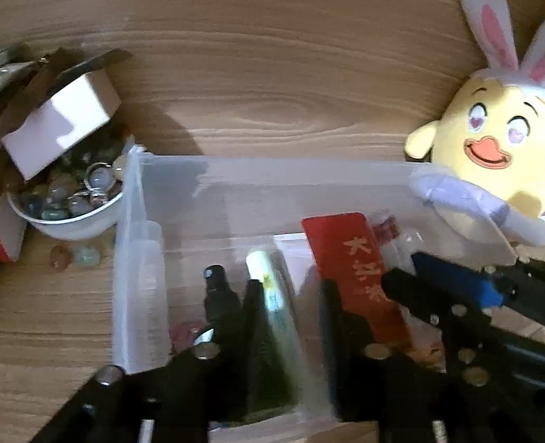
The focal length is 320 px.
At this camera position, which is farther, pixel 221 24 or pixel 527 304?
pixel 221 24

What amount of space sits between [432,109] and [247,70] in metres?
0.22

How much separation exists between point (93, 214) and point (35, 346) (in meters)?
0.10

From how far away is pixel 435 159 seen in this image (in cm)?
30.3

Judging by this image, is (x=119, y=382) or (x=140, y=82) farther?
(x=140, y=82)

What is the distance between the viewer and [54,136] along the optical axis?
0.522 ft

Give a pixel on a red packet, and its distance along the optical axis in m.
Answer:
[349, 258], 0.215 m

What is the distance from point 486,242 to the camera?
8.54 inches

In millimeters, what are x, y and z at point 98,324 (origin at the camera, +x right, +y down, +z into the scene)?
(-115, 68, 182)

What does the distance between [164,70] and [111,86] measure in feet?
0.14

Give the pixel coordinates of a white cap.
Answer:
[272,289]

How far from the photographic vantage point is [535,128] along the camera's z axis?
20.7cm

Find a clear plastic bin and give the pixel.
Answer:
(243, 171)

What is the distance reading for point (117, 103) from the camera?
0.699ft

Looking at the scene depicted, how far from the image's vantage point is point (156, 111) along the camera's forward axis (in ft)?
0.81

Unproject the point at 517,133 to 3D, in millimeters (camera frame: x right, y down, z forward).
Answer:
(215, -76, 216)

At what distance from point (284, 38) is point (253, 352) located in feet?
0.77

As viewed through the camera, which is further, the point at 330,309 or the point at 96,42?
the point at 96,42

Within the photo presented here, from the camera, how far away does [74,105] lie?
0.511 ft

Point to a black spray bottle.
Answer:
[217, 289]

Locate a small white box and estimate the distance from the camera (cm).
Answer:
(59, 126), 15.8 cm

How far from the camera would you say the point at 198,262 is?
0.757 ft
